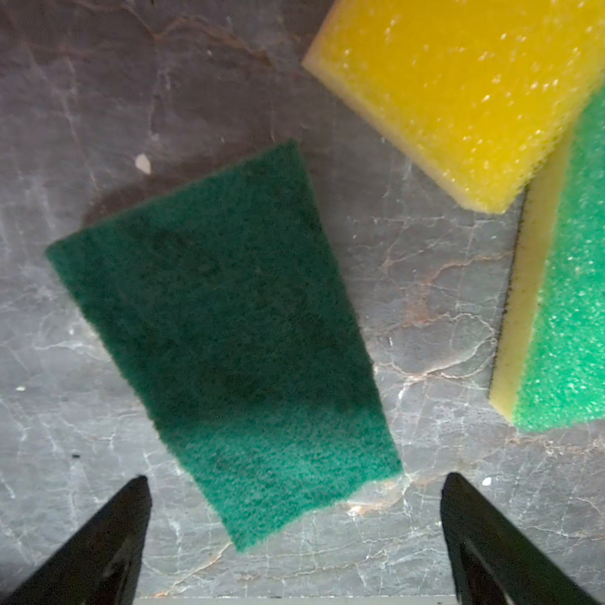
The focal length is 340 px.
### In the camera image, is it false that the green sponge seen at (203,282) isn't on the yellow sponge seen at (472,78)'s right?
No.

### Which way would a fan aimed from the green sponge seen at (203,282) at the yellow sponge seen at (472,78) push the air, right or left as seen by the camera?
Right.

